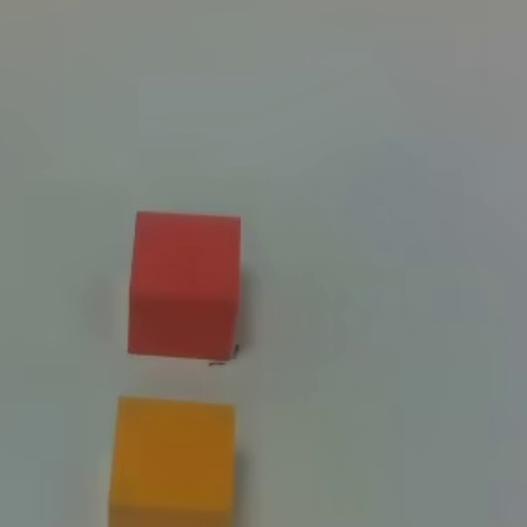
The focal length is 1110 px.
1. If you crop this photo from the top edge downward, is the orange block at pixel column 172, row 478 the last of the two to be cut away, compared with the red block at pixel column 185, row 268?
Yes
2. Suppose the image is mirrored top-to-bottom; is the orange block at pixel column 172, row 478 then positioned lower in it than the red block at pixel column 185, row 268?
No
